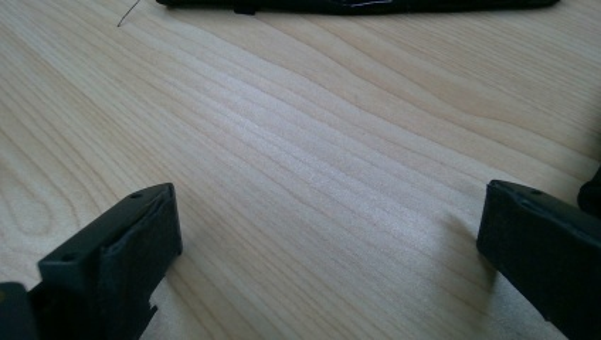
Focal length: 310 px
1. Need depth of the point at (183, 316) from the camera. (Unit: mm) Tell me briefly.
The point at (183, 316) sits about 88 mm away.
2. How far does the camera sit from the point at (333, 157)? (Unit: mm) Tell me briefly.
It's 111 mm away.
3. Give me the difference in range between the point at (389, 55) and the point at (373, 231), the first being farther. (Unit: mm) Tell me briefly.
Looks like 35 mm.
4. Tell me the distance between the camera and the point at (36, 262). (Unit: mm) Tell me briefly.
It's 93 mm away.
